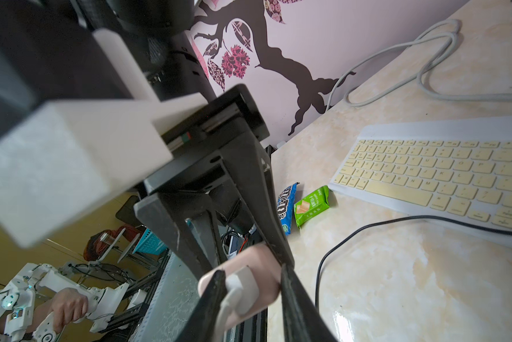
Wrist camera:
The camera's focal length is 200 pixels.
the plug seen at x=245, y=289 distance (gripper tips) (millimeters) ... 7
